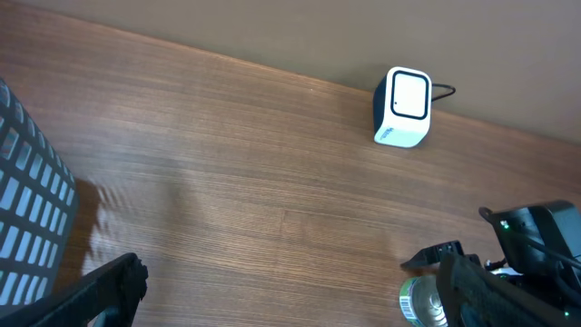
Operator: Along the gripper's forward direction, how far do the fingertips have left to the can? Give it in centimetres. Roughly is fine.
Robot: 20 cm
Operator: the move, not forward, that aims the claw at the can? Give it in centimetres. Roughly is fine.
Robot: right: 18 cm, then down: 27 cm
